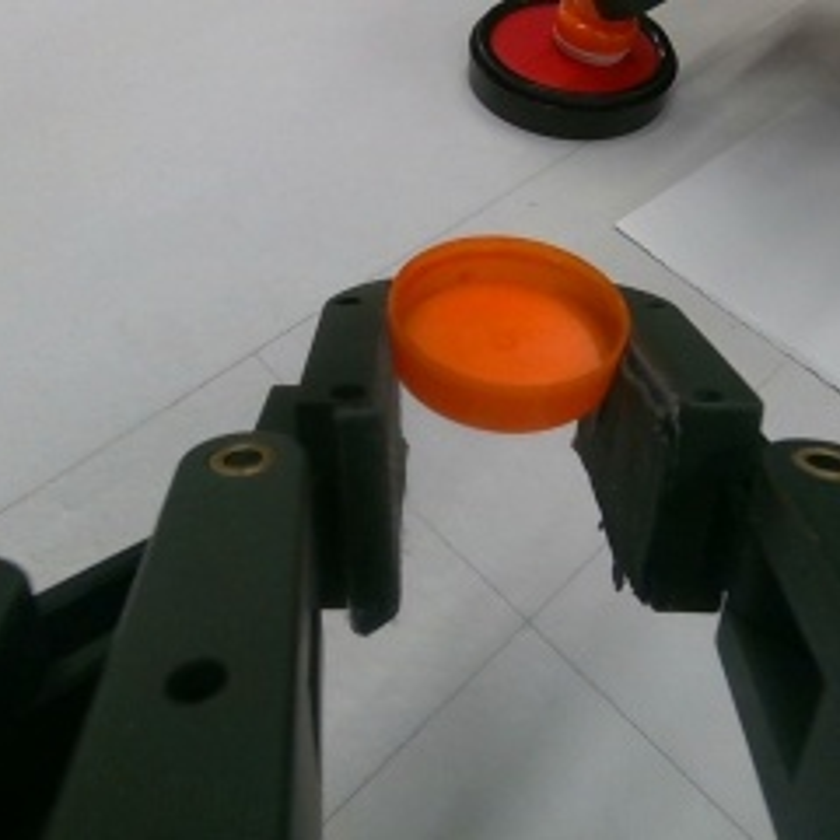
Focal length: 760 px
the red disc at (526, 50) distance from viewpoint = 25cm
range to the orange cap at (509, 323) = 11cm
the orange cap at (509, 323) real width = 3cm
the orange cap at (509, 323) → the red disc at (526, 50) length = 18cm
